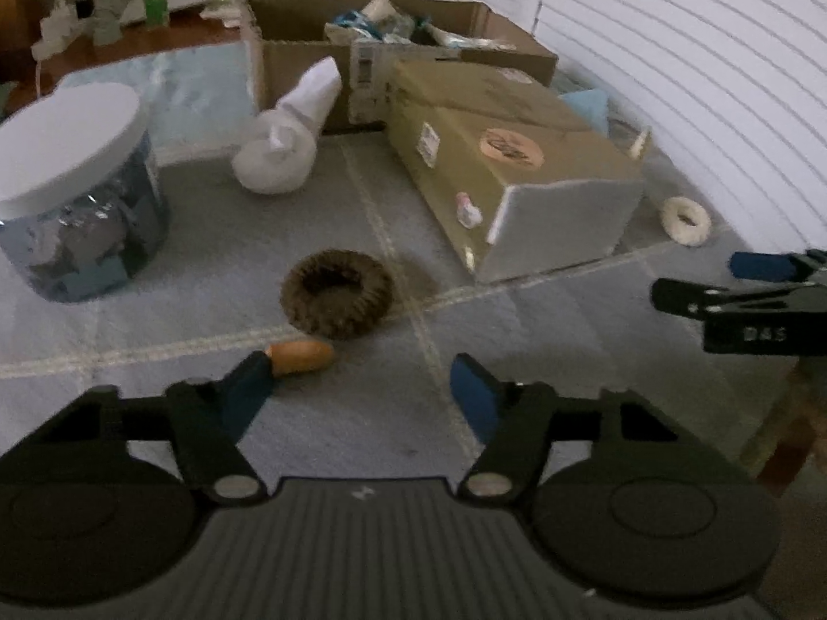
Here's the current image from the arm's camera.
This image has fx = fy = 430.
[request] how wide is the brown scrunchie near (337, 294), more than 3 inches?
[reply] No.
